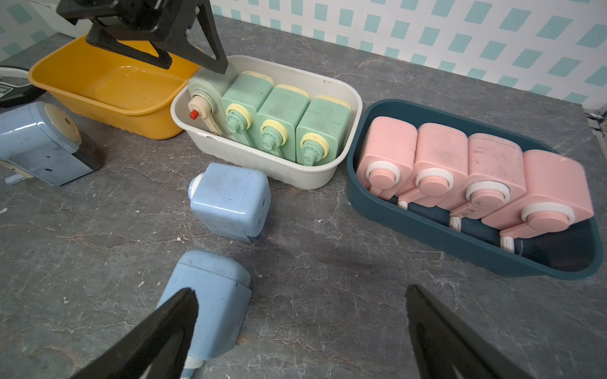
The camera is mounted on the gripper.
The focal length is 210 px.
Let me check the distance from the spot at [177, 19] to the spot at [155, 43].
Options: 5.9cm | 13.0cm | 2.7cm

2.7cm

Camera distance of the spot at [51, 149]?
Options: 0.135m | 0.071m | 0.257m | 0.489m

0.257m

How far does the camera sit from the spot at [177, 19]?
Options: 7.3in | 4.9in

7.3in

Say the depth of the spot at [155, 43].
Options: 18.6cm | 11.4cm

18.6cm

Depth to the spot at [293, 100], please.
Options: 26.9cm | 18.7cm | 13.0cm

26.9cm

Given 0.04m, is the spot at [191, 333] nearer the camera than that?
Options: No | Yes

No

